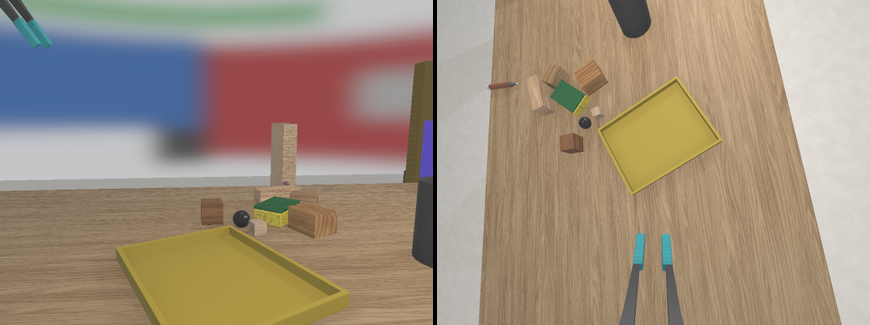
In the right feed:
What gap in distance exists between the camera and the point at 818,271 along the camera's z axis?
1.062 ft

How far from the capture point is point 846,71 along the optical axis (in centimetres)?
103.9

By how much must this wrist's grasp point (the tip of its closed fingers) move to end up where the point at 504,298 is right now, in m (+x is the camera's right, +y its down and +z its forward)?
(-0.381, 0.288, 0.315)

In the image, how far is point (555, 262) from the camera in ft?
1.439

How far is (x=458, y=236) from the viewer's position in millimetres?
1493

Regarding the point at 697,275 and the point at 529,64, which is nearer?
the point at 697,275

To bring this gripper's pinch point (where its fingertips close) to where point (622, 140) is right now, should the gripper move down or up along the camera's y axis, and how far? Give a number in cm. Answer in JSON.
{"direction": "up", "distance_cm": 11.3}

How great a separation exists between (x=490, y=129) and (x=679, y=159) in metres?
0.583

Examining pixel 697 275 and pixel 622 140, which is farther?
pixel 622 140

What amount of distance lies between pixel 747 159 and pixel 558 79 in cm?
51.3

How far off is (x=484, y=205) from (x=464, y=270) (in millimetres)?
521

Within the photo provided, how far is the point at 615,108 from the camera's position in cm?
46.2

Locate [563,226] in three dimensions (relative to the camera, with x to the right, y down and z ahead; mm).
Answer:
(-227, 162, 447)

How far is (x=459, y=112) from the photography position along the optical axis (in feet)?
5.573

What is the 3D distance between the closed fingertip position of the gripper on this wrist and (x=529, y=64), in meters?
0.662

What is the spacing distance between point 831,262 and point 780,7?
1.565 meters

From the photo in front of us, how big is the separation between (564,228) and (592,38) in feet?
1.726

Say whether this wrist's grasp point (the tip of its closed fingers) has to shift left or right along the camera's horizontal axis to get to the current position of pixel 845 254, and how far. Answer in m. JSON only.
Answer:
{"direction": "right", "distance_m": 0.995}

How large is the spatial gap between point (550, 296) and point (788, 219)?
557 mm

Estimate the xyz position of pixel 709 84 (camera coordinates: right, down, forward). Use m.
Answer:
(0.132, -0.181, 0.416)

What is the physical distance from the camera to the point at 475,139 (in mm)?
1603

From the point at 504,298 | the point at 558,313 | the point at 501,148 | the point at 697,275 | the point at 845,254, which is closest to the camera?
the point at 697,275

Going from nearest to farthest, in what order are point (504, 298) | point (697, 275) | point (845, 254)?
point (697, 275) < point (504, 298) < point (845, 254)

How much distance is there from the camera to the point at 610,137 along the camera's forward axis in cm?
45.0

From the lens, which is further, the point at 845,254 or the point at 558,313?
the point at 845,254

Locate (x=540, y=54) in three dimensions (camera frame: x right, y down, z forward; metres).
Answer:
(-0.344, -0.327, 0.543)

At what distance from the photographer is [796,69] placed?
1.100 metres
